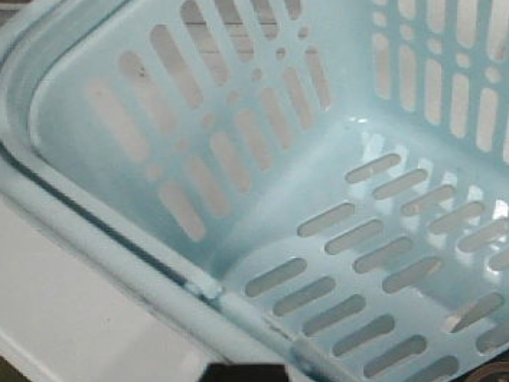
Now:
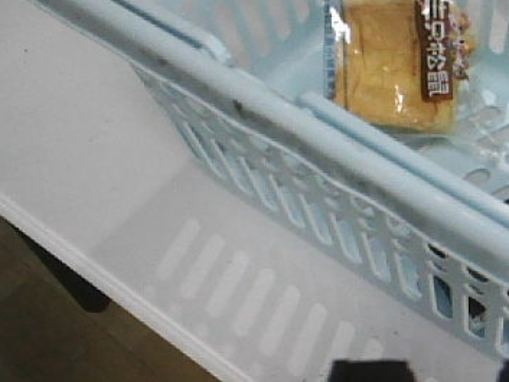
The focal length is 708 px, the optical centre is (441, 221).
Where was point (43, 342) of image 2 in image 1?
out of view
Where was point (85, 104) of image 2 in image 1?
hidden
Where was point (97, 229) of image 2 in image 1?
[91, 366]
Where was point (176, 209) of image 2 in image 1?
[174, 342]
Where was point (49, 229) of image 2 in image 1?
[42, 366]
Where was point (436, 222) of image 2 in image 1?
out of view
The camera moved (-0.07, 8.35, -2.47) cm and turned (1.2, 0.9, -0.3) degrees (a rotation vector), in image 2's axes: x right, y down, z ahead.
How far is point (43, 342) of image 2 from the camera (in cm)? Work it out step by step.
Same point in image 1: out of view, so can't triangulate
Depth by eye: about 121.3 cm
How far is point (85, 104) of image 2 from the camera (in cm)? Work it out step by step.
Same point in image 1: hidden, so can't triangulate
Depth by eye: about 46.9 cm
